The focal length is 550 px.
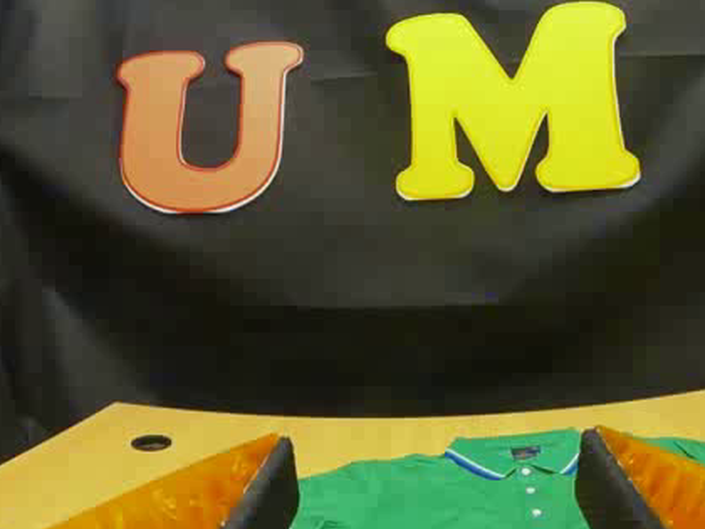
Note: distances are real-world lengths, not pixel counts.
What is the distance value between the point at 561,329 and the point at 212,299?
19.22 inches

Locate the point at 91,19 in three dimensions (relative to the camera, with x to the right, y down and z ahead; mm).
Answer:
(-457, -430, 738)

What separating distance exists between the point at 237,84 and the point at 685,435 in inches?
30.65

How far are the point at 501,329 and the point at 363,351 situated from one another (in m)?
0.190

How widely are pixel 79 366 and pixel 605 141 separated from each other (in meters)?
0.910

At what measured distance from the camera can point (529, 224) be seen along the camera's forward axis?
2.110 feet

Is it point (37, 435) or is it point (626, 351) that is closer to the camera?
point (626, 351)

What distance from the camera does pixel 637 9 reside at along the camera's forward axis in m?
0.560

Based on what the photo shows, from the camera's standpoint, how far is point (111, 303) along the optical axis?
0.811 metres

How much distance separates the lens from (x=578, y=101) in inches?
23.54

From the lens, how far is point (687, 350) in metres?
0.631

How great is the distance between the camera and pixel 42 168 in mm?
765

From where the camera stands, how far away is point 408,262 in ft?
2.275

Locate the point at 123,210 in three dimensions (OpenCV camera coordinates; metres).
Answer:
(-0.350, -0.079, 0.764)

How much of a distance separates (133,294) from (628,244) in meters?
0.719

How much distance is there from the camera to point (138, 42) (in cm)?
73.6

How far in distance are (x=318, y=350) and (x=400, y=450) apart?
0.213m

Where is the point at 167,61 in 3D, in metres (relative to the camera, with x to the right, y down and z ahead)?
(-0.294, -0.333, 0.732)

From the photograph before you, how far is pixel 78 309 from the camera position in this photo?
2.707 ft
